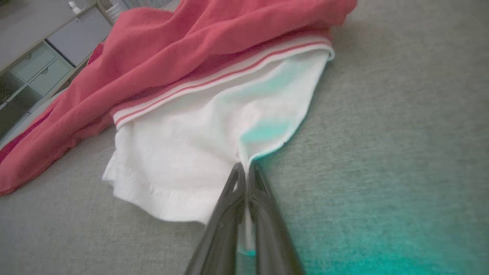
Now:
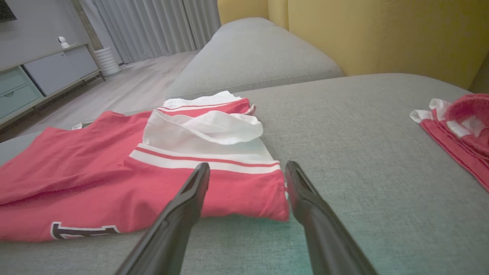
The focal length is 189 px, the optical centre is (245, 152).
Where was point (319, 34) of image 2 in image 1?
out of view
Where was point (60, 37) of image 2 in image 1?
[70, 3]
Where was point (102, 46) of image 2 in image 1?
[111, 3]
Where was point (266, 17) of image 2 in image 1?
out of view
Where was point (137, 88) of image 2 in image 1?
hidden
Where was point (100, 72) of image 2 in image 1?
hidden
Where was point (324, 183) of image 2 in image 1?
[425, 18]
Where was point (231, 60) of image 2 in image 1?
out of view
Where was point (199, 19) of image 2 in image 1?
out of view
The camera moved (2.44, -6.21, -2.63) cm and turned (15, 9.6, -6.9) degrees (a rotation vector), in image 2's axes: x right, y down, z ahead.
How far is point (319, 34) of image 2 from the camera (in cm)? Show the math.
In image 1: out of view, so can't triangulate
Depth by eye ~ 73.1 cm
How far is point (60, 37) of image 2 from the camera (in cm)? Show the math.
In image 1: (70, 3)
Lens distortion: too large to triangulate
Depth by eye ~ 209.4 cm
